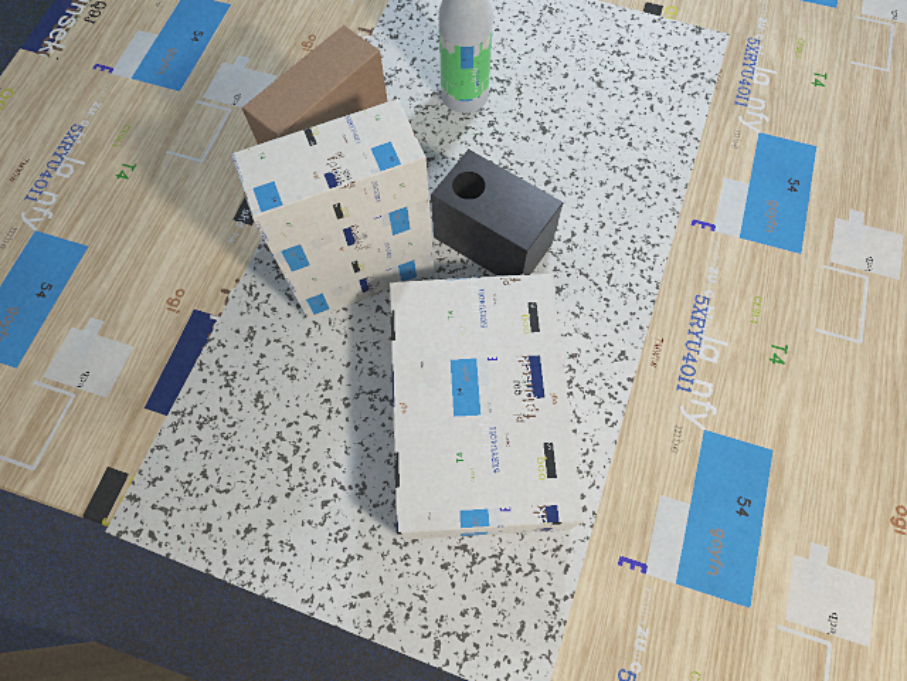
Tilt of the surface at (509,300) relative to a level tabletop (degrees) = 0
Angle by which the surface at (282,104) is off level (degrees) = 0
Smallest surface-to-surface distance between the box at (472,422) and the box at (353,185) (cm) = 2
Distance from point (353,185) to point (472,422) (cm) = 17
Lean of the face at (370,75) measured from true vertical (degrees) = 0
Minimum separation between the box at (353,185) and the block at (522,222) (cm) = 1
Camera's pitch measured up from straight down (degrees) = 21
